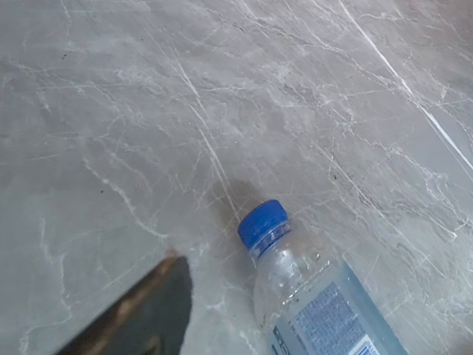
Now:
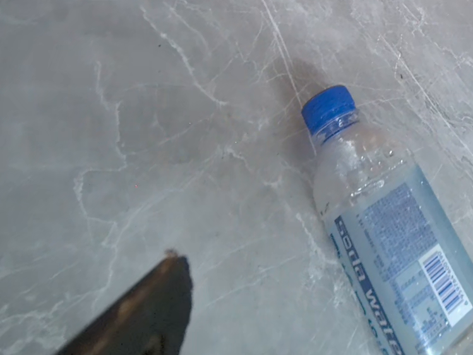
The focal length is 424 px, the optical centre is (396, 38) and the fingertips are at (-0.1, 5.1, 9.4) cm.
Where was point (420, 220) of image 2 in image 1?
[348, 315]
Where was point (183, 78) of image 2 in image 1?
[125, 218]
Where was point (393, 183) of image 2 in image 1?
[322, 284]
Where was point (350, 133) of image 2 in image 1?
[282, 243]
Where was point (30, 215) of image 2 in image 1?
out of view
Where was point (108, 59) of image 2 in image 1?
[52, 214]
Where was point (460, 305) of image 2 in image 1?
out of view
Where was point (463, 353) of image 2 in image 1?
out of view
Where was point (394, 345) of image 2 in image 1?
out of view
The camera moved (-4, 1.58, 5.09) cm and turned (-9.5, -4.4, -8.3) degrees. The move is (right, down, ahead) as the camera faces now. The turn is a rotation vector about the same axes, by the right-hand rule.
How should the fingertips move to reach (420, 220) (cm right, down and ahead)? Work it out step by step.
Match in image 1: (348, 315)
Lens distortion: small
With the camera's turn undone = (348, 315) rotated by (9.5, 4.4, 8.3) degrees = (352, 216)
Shift in x = 352 - 420 = -68 px
Pixels from centre = 352 - 396 = -44 px
Depth = (focal length × move right - pixels from centre × move ahead) / shift = (424 × (-4) - (-44) × 5.09) / (-68) = (-1696 - (-223.96)) / (-68) = -1472.04 / (-68) = 21.6 cm
Right of the camera ≈ 1.2 cm
Down from the camera ≈ 8.6 cm
From the fingertips = (right, down, depth) - fingertips = (1.2, 8.6, 21.6) - (-0.1, 5.1, 9.4) = (1.3, 3.5, 12.2) cm
Would closing now pinch that exact spot? no
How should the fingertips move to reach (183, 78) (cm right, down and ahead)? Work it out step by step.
Match in image 1: (125, 218)
Lens distortion: small, but non-square pixels can throw off triangulation
Estimated depth ≈ 27.1 cm
Right of the camera ≈ -13.6 cm
Down from the camera ≈ 2.4 cm
From the fingertips = (right, down, depth) - fingertips = (-13.6, 2.4, 27.1) - (-0.1, 5.1, 9.4) = (-13.5, -2.7, 17.7) cm
Would closing now pinch that exact spot? no
